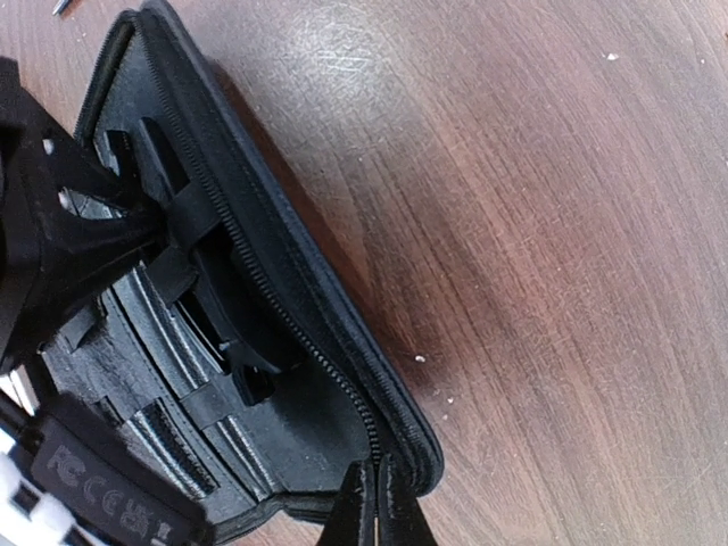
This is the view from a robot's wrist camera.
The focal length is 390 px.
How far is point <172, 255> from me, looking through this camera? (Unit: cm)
Maybe 13.6 cm.
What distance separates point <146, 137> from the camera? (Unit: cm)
Close to 13.3 cm.
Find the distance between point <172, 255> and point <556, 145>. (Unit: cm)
My estimate is 15.5 cm.
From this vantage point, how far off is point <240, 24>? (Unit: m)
0.150 m or so.
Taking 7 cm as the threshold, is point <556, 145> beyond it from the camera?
Yes.
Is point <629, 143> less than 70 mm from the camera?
No.
